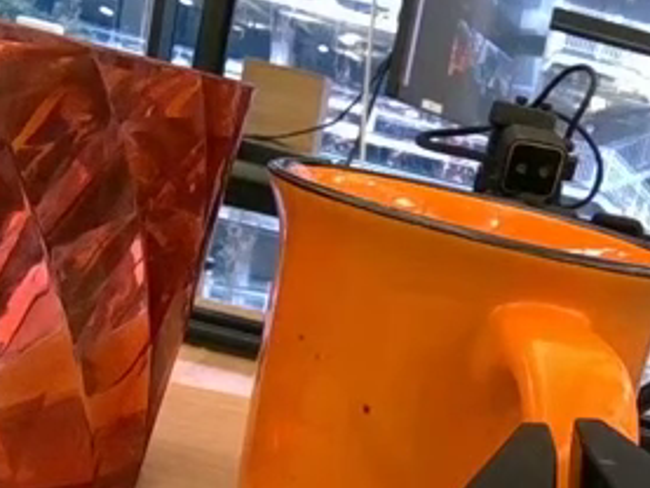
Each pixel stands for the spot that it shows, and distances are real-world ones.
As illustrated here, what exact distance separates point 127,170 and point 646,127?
337.3cm

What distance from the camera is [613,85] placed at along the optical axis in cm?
319.7

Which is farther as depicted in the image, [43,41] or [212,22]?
[212,22]

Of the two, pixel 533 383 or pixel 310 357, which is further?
pixel 310 357

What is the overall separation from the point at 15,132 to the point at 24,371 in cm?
5.2

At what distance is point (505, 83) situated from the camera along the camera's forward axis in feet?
4.33

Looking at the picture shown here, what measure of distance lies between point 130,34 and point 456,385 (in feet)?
12.06

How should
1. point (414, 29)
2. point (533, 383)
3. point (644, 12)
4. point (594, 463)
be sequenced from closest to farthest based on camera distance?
point (594, 463) < point (533, 383) < point (414, 29) < point (644, 12)

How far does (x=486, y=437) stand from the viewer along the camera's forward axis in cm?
14.8

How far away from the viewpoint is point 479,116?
4.091 feet

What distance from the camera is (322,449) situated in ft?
0.54

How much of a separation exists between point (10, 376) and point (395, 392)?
86 millimetres

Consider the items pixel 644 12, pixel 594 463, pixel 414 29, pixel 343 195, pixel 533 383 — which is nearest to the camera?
pixel 594 463

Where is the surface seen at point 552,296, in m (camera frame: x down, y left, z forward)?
(0.010, -0.044, 0.144)

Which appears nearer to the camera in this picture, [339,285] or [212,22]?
[339,285]

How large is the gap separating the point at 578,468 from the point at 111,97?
0.408 feet

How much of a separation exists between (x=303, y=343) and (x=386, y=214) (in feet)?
0.12

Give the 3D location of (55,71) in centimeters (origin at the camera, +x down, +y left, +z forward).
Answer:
(-3.3, 5.0, 16.6)

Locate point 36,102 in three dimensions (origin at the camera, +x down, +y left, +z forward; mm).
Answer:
(-27, 54, 167)

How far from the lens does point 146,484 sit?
0.22 metres

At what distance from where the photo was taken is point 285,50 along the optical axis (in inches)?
116.64

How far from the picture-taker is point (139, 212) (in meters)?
0.18

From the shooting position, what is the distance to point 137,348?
19.4cm
